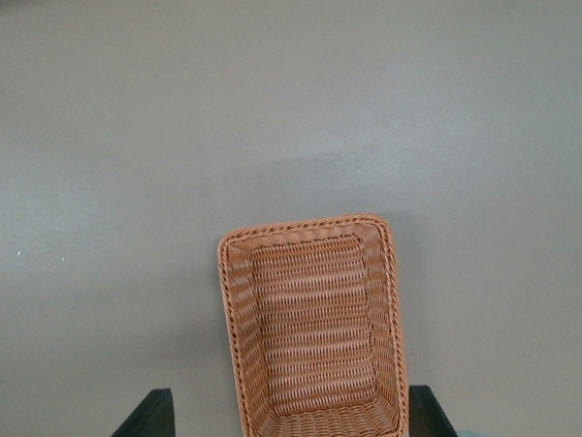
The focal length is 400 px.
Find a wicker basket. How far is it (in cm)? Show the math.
Location: (310, 293)
Edge pixels: (231, 346), (399, 325)
Size in the image = sqrt((399 - 231)^2 + (346 - 325)^2) = 169 px
True size: about 23.8 cm
Depth = focal length * true size / size in the image = 400 * 23.8 / 169 = 56.3 cm
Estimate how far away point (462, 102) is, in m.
0.578
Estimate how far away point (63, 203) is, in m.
0.598
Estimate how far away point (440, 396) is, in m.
0.630
